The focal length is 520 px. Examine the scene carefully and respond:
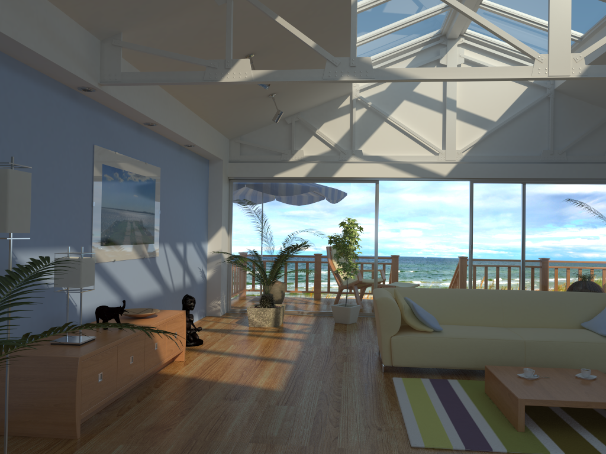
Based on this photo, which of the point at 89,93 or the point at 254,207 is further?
the point at 254,207

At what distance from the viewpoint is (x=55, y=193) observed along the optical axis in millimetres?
3618

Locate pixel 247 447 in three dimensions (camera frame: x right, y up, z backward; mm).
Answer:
(-305, -1201, -2858)

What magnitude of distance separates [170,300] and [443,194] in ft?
31.7

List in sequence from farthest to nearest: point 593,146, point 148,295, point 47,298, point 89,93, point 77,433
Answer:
1. point 593,146
2. point 148,295
3. point 89,93
4. point 47,298
5. point 77,433

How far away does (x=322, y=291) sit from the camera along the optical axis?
765 centimetres

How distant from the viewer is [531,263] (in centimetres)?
732

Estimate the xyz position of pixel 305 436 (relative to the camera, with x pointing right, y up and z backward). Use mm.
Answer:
(12, -1209, -3023)

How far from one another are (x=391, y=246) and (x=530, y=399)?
10996mm

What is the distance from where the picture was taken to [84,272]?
3279 millimetres

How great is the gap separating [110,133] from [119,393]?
7.08 ft

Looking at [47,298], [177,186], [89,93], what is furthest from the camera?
[177,186]

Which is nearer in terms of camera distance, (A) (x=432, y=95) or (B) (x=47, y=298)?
(B) (x=47, y=298)

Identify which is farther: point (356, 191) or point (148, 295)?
point (356, 191)

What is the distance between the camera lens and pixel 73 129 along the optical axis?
3.83 m

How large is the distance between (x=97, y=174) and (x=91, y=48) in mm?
990

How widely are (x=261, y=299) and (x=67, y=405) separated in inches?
153

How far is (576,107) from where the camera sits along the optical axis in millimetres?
7327

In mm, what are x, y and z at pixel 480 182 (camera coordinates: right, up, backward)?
(2506, 621, -7394)

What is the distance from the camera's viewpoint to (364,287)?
24.9 ft

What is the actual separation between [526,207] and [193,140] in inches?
182

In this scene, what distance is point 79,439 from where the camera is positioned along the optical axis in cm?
293

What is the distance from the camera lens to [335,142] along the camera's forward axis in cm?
765
